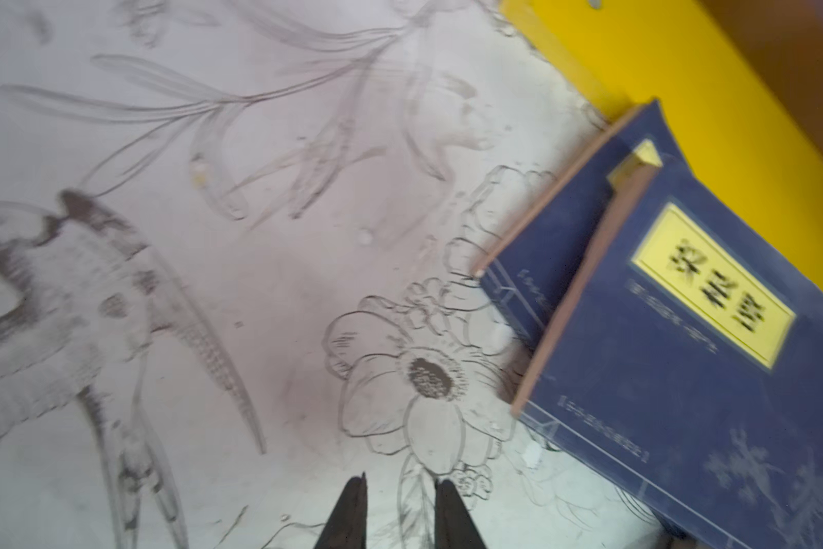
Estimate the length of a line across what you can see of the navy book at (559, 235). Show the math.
True span ≈ 13.1 cm
Opposite edges: (501, 311), (660, 106)
Span in the image = √((660 − 501)² + (311 − 106)²) = 259 px
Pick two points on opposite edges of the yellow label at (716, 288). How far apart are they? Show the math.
True span ≈ 3.1 cm
Opposite edges: (696, 313), (738, 262)
Span in the image = √((738 − 696)² + (313 − 262)²) = 66 px
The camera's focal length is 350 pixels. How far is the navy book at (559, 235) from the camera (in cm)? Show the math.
Depth = focal length × true span ÷ span in the image = 350 × 13.1 ÷ 259 = 17.7 cm
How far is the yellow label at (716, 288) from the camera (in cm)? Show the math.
Depth = focal length × true span ÷ span in the image = 350 × 3.1 ÷ 66 = 16.4 cm
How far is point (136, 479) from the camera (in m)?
0.120
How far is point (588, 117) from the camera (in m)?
0.199
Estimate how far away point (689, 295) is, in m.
0.164
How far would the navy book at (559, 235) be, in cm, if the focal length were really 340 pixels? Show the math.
Depth = focal length × true span ÷ span in the image = 340 × 13.1 ÷ 259 = 17.2 cm
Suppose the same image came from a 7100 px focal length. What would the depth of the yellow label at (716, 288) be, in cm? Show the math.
Depth = focal length × true span ÷ span in the image = 7100 × 3.1 ÷ 66 = 333.5 cm
